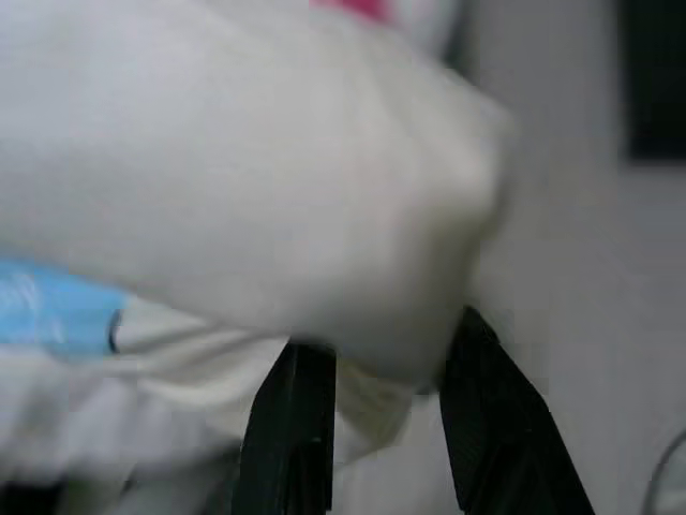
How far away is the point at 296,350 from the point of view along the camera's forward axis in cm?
8.0

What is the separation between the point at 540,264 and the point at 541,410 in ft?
1.680

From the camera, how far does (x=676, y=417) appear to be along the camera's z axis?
0.477 metres

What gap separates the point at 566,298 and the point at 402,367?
52.7cm

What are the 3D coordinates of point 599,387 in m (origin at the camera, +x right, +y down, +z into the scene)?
(0.300, 0.160, 0.495)

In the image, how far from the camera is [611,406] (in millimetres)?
489

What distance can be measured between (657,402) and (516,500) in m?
0.551

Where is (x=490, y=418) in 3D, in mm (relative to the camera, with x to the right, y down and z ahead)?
(24, 28, 70)

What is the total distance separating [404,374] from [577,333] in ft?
1.713

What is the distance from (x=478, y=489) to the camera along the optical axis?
0.071 meters

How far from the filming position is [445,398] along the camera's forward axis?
81 mm

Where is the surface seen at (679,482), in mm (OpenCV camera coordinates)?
(350, 240, 442)

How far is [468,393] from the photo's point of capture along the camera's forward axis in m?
0.076

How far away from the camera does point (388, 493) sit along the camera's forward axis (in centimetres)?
48.9

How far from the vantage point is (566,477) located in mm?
65

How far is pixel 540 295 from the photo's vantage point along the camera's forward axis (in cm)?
53.4

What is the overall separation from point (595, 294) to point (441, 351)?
1.765ft

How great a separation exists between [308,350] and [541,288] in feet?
1.726
